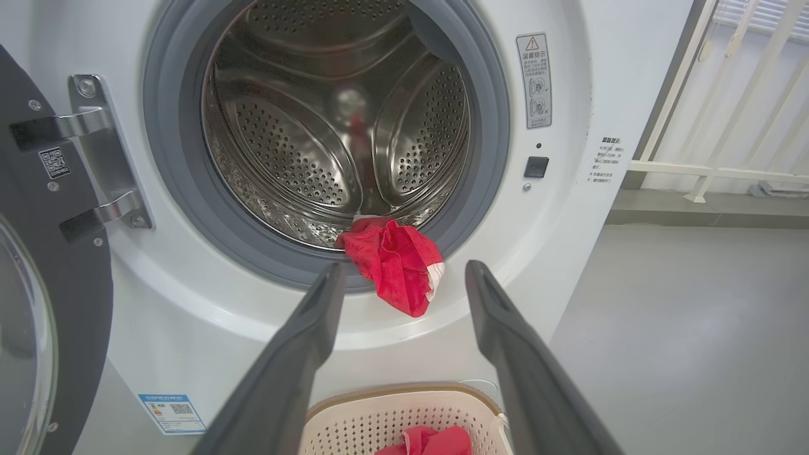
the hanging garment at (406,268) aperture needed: 7.5 centimetres.
